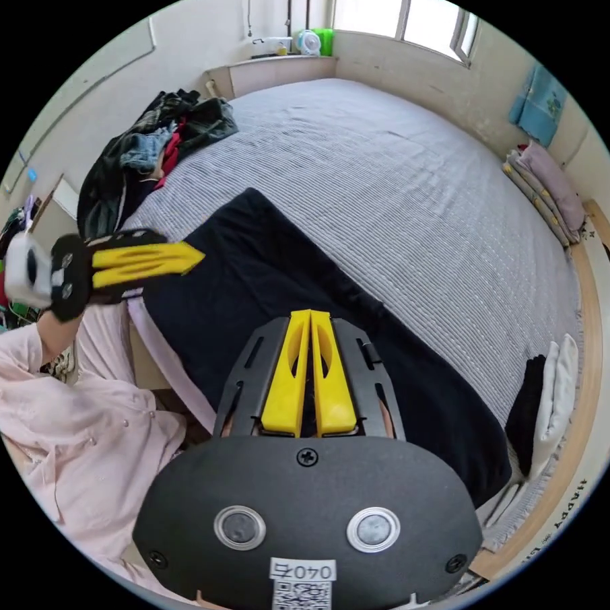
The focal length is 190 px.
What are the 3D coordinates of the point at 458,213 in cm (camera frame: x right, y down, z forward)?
(46.1, -28.0, 41.7)

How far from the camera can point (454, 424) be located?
198mm

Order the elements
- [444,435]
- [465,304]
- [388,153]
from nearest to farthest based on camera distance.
[444,435] → [465,304] → [388,153]

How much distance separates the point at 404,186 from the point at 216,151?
0.64 m

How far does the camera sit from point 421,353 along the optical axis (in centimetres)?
24.9

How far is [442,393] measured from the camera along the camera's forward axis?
21.9cm

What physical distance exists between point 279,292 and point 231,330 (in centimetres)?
9.9

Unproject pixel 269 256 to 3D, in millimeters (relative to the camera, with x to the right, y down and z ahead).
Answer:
(-62, -84, 323)

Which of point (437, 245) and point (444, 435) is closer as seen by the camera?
point (444, 435)

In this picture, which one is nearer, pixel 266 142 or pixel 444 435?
pixel 444 435

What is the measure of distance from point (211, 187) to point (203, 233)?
19.5 centimetres

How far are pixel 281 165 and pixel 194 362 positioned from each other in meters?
0.53

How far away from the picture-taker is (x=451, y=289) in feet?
1.11

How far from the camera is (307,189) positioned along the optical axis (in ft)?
1.37

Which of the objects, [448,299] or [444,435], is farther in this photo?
[448,299]

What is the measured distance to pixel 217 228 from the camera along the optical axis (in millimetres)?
340

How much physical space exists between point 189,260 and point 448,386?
19.65 inches

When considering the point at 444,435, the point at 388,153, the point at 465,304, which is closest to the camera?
the point at 444,435

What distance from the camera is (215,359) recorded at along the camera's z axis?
0.911 ft

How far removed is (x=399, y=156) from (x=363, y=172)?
0.23 meters

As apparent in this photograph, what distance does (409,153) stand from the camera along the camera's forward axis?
515 millimetres

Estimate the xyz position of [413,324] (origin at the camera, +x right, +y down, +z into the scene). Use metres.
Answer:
(0.198, 0.034, 0.312)

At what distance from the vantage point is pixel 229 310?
29.8cm
